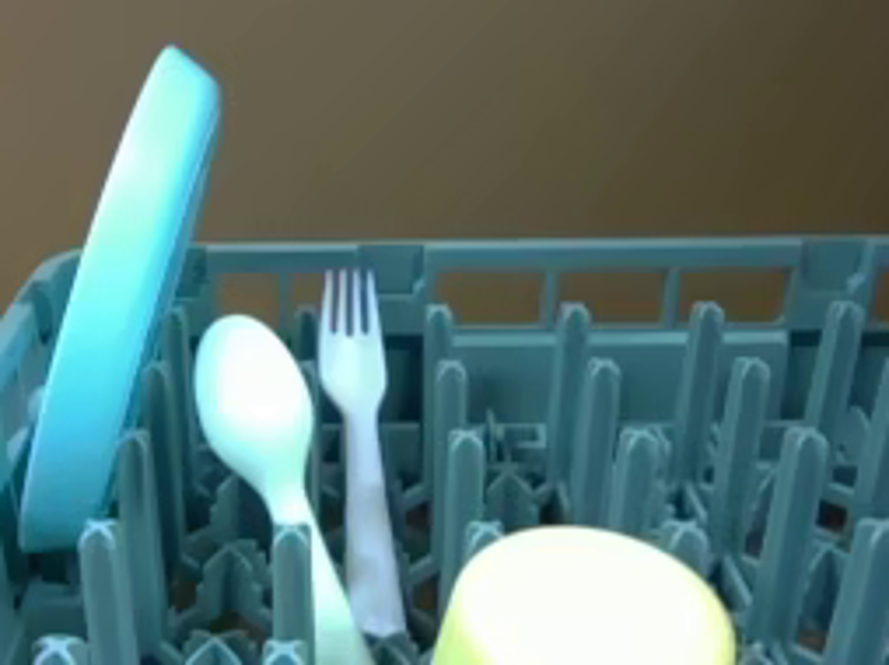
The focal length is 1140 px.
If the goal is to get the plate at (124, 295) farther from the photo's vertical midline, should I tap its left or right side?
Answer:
right
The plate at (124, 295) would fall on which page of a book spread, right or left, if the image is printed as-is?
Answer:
left
